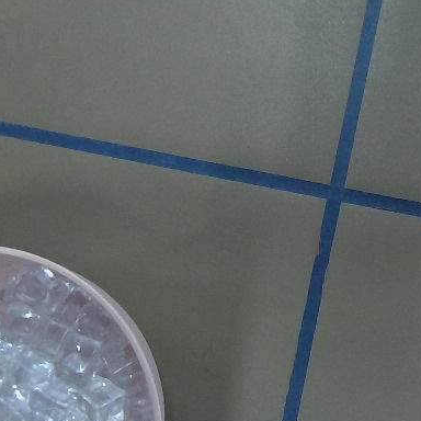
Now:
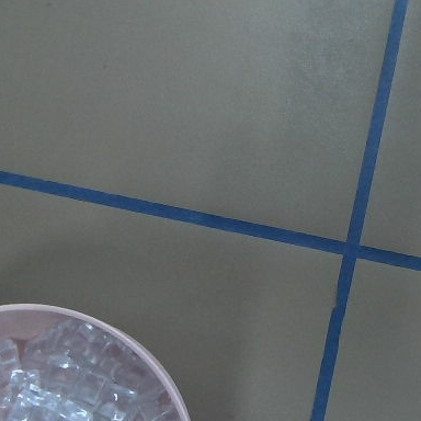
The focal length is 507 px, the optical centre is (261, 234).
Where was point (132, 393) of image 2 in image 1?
[96, 343]
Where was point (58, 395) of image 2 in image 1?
[19, 346]
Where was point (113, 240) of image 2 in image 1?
[81, 186]
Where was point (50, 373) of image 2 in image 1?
[12, 323]
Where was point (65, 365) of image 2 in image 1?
[27, 315]
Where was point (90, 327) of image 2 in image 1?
[49, 272]
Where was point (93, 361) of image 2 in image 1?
[54, 309]
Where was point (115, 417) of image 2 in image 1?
[79, 368]
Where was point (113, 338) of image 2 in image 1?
[75, 285]
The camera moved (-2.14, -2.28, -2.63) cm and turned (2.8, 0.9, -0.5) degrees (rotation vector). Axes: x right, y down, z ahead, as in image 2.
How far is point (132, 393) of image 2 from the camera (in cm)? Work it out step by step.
In image 1: (96, 343)
Lens distortion: small
Without the rotation = (96, 343) rotated by (-2.8, -0.9, 0.5) degrees = (84, 368)
Shift in x = 84 - 132 = -48 px
Pixels from centre = 84 - 261 = -177 px
Depth = (focal length × move right - pixels from centre × move ahead) / shift = (507 × (-2.14) - (-177) × (-2.63)) / (-48) = (-1084.98 - 465.51) / (-48) = -1550.49 / (-48) = 32.3 cm
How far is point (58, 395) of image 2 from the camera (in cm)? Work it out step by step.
In image 1: (19, 346)
Lens distortion: small
Without the rotation = (19, 346) rotated by (-2.8, -0.9, 0.5) degrees = (5, 371)
Shift in x = 5 - 58 = -53 px
Pixels from centre = 5 - 261 = -256 px
Depth = (focal length × move right - pixels from centre × move ahead) / shift = (507 × (-2.14) - (-256) × (-2.63)) / (-53) = (-1084.98 - 673.28) / (-53) = -1758.26 / (-53) = 33.2 cm
